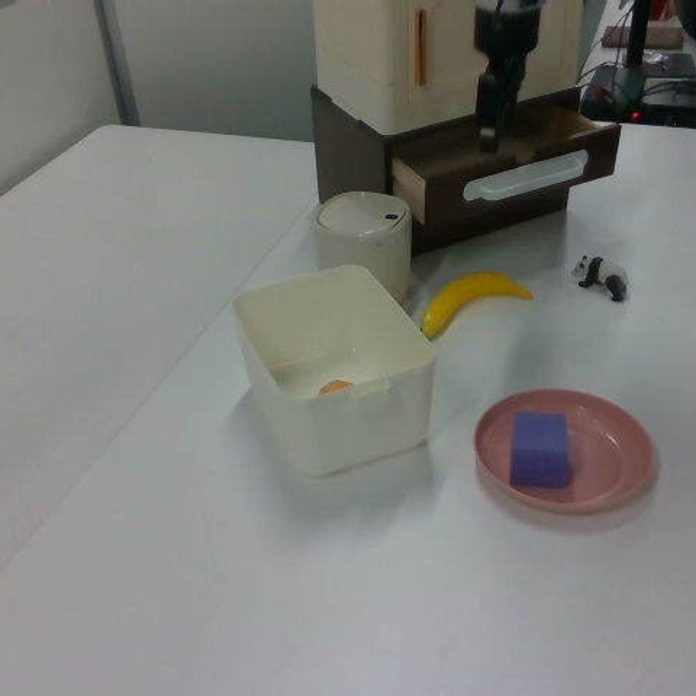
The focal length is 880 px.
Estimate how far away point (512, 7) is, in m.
0.98
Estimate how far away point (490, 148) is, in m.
1.08
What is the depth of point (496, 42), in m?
1.01
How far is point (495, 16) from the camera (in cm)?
101.4
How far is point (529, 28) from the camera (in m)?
1.00
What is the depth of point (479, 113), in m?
1.04
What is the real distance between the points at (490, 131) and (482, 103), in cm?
4.4
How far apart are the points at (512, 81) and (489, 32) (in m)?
0.07
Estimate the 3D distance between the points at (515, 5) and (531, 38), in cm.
5.4
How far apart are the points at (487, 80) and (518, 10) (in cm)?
8.1
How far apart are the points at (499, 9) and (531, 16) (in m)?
0.04
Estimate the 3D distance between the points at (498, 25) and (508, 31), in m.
0.01
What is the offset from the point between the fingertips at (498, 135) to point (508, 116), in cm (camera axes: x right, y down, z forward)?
1.8, -3.1, 2.6
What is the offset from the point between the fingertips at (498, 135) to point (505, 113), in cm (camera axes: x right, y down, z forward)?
1.4, -3.4, 2.5
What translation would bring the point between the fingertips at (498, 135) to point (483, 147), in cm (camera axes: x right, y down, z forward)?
-2.6, 2.5, -4.5
